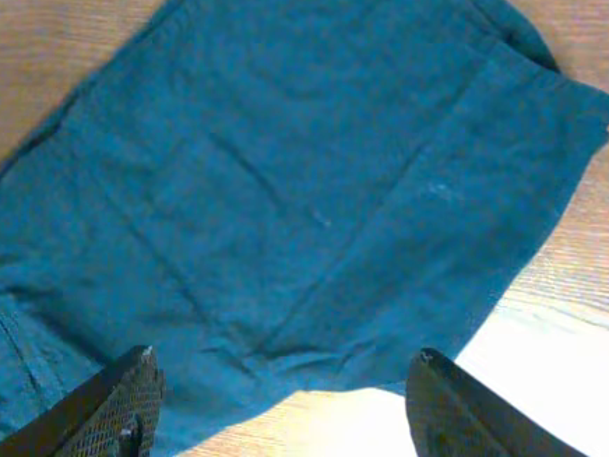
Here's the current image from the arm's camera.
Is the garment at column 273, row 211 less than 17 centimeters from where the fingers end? No.
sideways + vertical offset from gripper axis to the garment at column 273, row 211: Left: 0.8 centimeters and down: 6.9 centimeters.
